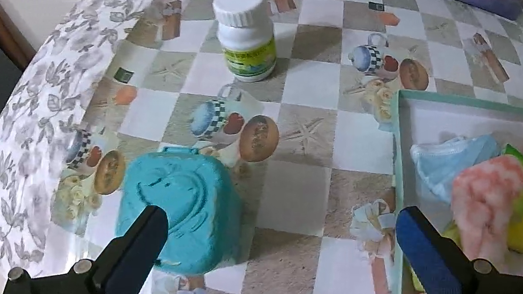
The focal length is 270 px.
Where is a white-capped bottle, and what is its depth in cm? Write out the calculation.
Location: (243, 33)
Endpoints: (217, 37), (274, 29)
Span in pixels = sqrt((274 - 217)^2 + (37 - 29)^2) = 58 px
Physical span: about 5.7 cm
Depth = focal length * physical span / span in pixels = 270 * 5.7 / 58 = 26.5 cm
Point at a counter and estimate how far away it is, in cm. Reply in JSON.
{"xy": [303, 101], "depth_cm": 29.6}
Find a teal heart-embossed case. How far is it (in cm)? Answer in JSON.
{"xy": [179, 207], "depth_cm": 15.8}
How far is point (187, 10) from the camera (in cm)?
39.0
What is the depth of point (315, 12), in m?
0.366
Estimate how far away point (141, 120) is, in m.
0.295
